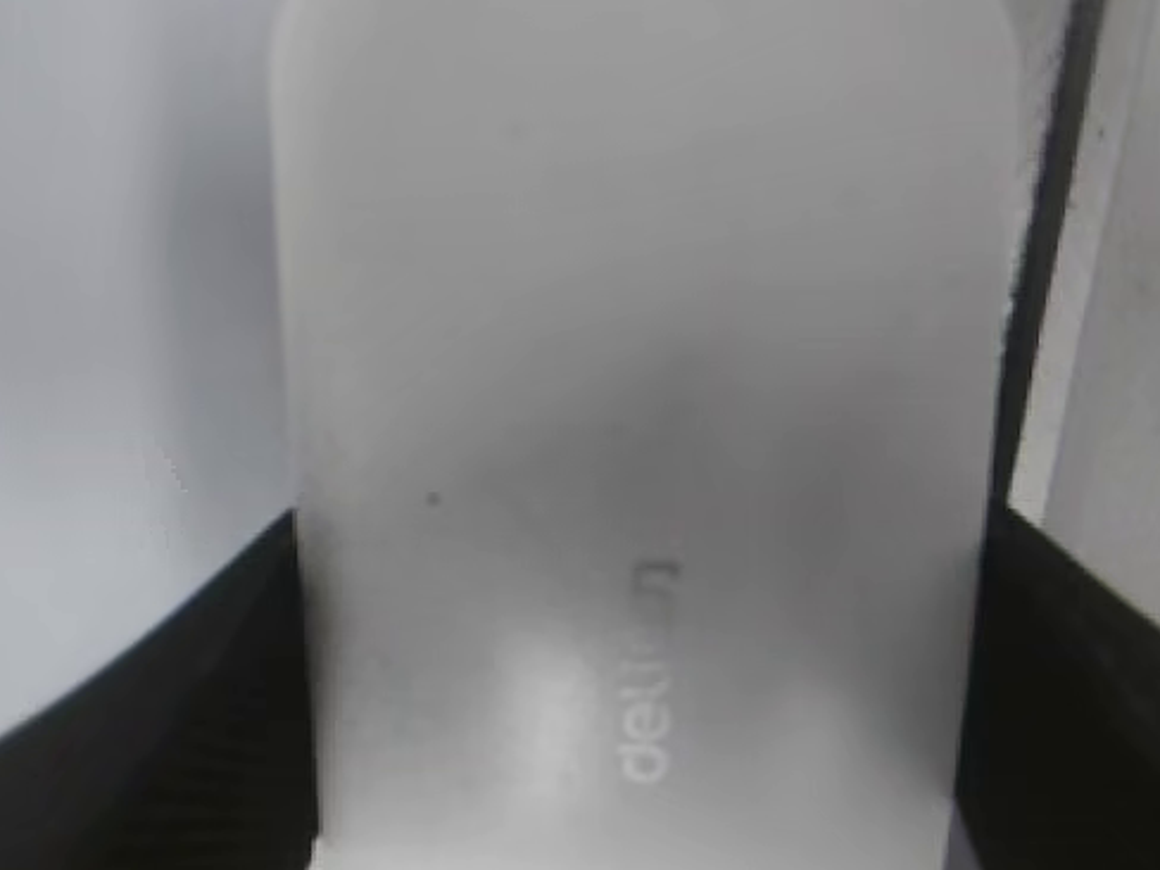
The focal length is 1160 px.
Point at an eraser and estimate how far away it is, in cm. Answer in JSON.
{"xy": [635, 284], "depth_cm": 9.7}
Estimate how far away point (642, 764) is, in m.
0.105
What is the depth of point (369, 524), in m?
0.100
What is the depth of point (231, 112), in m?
0.121
